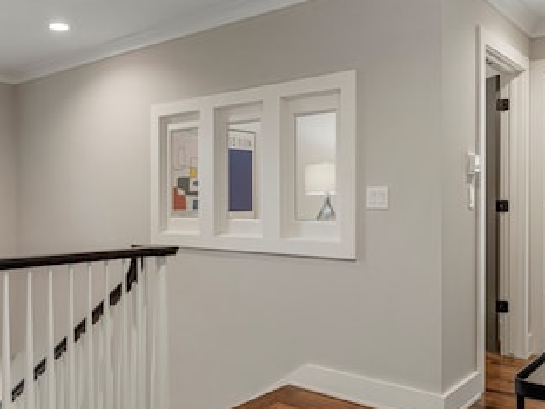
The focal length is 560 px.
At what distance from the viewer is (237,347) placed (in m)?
3.70

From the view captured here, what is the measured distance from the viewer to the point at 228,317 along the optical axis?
3.75m

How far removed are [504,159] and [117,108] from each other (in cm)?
298

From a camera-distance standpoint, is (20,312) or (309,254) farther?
(20,312)

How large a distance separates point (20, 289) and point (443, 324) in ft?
13.3

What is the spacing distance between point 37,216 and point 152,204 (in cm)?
167

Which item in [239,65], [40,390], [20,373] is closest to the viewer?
[40,390]

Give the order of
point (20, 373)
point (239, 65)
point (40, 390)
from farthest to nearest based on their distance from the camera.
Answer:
point (20, 373)
point (239, 65)
point (40, 390)

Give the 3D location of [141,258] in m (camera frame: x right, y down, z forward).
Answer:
(-0.63, 0.26, 2.61)

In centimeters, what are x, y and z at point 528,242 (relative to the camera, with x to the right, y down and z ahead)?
(180, 27, 428)

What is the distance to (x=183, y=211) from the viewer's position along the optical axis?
13.7 feet

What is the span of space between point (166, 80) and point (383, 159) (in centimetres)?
182

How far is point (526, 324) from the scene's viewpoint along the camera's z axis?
171 inches

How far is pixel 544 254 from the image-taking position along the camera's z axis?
14.2 feet

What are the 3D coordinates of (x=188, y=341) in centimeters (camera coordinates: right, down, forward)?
(-62, 100, 399)

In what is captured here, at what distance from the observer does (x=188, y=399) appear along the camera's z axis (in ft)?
13.1

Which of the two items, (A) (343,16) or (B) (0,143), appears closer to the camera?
(A) (343,16)

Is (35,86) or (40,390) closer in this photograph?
(40,390)

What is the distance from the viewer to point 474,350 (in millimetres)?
3437

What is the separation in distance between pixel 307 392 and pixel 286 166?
53.9 inches

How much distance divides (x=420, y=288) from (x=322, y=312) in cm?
59

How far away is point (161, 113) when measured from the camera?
4.13 meters

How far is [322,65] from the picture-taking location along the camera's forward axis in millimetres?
3360
